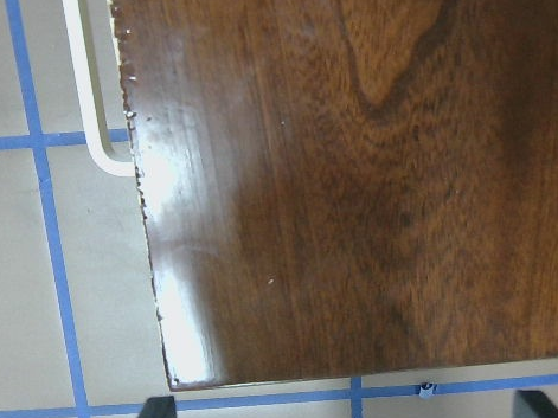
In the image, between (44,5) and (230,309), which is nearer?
(230,309)

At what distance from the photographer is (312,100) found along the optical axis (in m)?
0.218

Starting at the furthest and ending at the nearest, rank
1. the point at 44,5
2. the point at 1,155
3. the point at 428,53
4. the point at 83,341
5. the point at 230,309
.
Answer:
1. the point at 83,341
2. the point at 1,155
3. the point at 44,5
4. the point at 230,309
5. the point at 428,53

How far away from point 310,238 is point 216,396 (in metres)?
0.304

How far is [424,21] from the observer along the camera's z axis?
0.691 ft

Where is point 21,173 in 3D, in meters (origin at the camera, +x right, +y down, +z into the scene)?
(-0.203, -0.028, 0.443)

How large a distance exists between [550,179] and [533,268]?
3.9 centimetres

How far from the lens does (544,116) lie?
8.59 inches

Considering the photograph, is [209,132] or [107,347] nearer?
[209,132]

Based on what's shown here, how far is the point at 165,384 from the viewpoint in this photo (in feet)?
1.581

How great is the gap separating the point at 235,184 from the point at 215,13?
67 millimetres

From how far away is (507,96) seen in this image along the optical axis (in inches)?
8.53

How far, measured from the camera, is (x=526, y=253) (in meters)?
0.231

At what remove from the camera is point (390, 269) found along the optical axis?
234 millimetres

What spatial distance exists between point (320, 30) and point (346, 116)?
35 millimetres

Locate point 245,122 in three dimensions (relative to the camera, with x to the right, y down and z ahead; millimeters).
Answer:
(-13, -35, 221)

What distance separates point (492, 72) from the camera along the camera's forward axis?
8.44 inches
